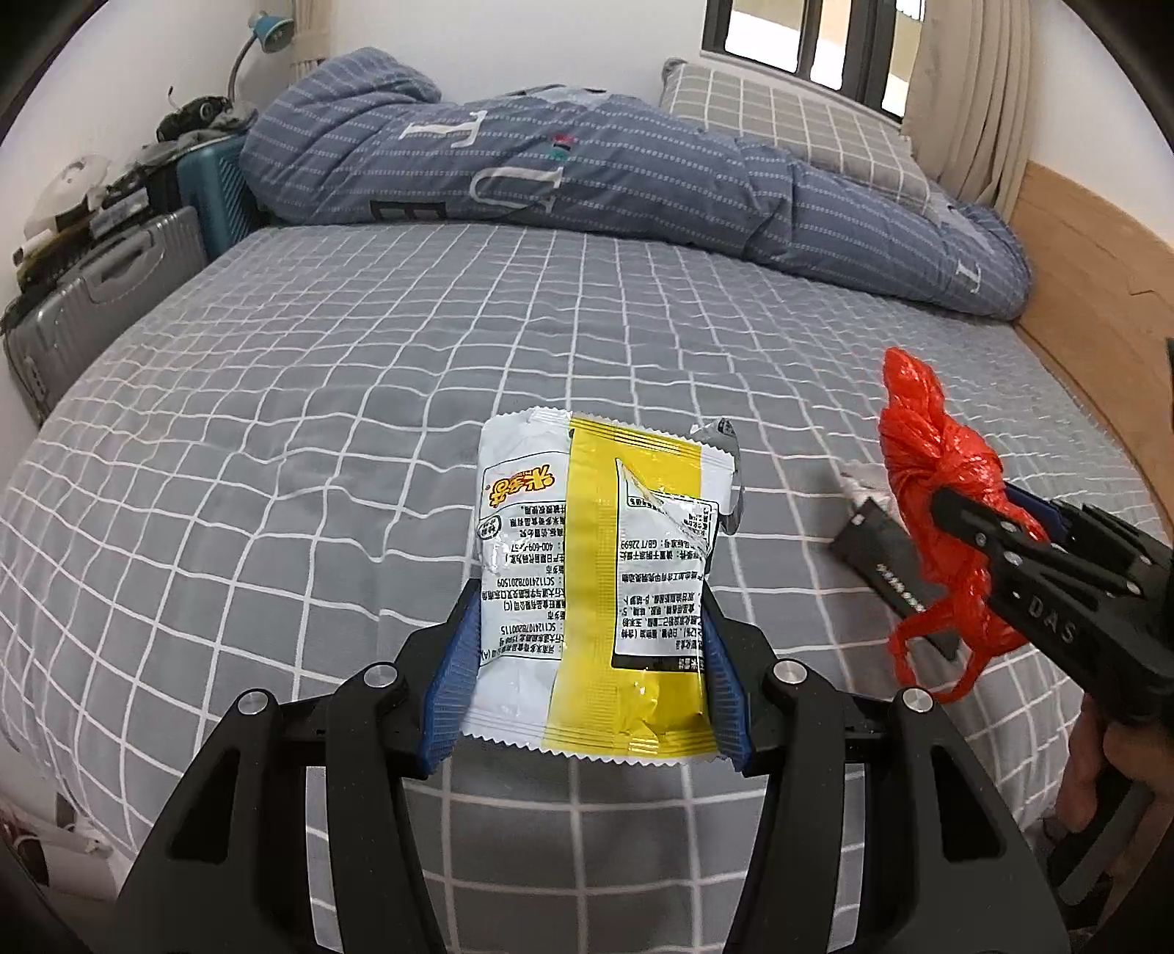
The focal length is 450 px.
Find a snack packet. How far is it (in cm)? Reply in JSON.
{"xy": [596, 518], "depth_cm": 11.2}
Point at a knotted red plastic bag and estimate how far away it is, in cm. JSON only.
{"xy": [927, 448], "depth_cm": 16.8}
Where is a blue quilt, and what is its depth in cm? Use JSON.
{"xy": [360, 140], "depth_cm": 58.4}
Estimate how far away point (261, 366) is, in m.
0.325
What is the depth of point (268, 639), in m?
0.169
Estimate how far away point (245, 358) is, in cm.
33.5
